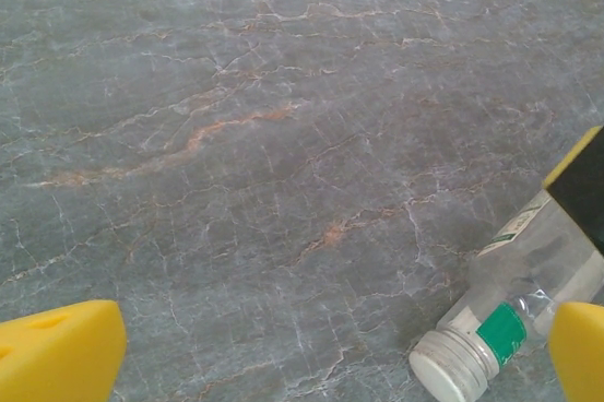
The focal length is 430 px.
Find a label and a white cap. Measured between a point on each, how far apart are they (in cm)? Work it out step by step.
Label: at (502, 331), depth ≈ 23.4 cm
White cap: at (447, 364), depth ≈ 22.4 cm
Offset across the image ≈ 3.6 cm
Depth offset = 23.4 - 22.4 = 1.0 cm
Total distance = √(offset across the image² + depth offset²) = √(3.6² + 1.0²) = 3.7 cm
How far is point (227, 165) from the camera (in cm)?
29.0
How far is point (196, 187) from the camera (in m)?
0.28
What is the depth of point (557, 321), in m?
0.09
